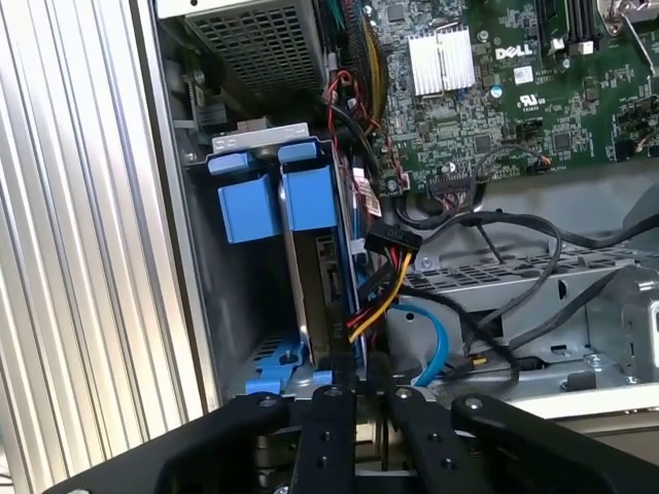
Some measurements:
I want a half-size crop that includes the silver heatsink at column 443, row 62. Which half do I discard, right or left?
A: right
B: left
B
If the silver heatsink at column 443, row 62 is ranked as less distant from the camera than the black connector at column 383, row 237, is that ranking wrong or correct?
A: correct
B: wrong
B
